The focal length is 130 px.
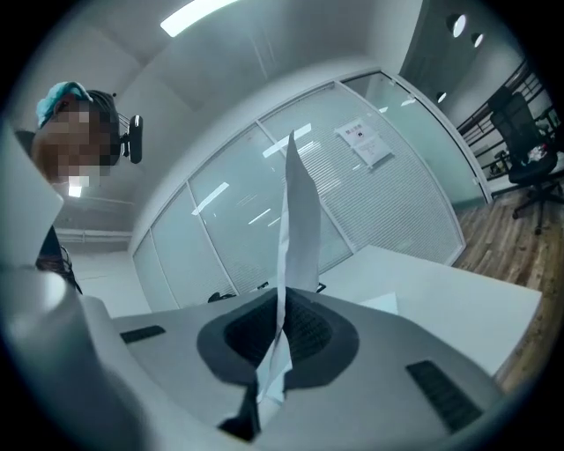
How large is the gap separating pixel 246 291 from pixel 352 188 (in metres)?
1.318

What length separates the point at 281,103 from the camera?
3.872ft

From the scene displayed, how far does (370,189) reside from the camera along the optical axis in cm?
96.3

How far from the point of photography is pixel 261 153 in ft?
3.978

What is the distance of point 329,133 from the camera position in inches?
42.16

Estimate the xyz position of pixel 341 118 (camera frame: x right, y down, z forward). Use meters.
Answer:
(0.599, -1.045, 1.050)

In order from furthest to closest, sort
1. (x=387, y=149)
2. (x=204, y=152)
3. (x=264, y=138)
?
(x=204, y=152), (x=264, y=138), (x=387, y=149)

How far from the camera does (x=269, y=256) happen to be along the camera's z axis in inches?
44.38

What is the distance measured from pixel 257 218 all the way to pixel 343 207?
0.733m

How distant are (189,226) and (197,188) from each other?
17.89 inches

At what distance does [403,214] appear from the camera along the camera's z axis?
881 mm

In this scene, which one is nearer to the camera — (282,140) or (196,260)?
(282,140)

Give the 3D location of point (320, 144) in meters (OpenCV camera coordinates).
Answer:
(0.358, -0.720, 1.085)

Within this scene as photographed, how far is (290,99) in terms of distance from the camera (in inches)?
45.75

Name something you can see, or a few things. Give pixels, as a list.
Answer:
- sheet (297, 221)

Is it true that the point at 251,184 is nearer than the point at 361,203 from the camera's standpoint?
No

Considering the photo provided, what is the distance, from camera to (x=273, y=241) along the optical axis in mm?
1125

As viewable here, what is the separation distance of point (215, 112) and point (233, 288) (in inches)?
88.70
